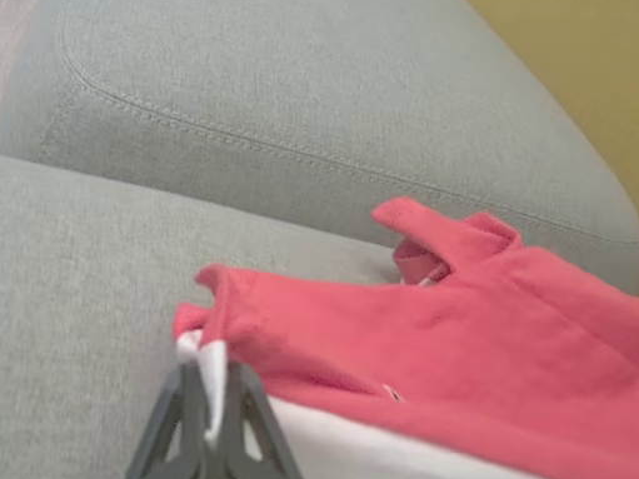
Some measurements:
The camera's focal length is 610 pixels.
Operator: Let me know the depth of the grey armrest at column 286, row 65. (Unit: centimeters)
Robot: 47.6
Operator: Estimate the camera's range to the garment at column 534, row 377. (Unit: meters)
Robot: 0.228
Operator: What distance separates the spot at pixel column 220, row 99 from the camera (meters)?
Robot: 0.426
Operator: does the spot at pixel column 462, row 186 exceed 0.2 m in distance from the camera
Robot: Yes
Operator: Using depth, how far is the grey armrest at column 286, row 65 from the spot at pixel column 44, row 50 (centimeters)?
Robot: 17.6
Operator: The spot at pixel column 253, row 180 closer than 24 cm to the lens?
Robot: No
